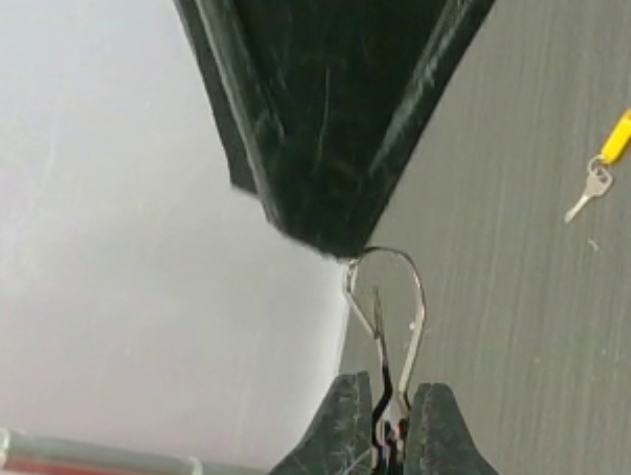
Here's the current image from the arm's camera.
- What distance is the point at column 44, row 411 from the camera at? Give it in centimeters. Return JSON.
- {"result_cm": 71.5}
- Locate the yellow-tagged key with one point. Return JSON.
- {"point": [606, 155]}
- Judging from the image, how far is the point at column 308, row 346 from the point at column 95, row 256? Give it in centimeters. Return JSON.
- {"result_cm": 24.0}
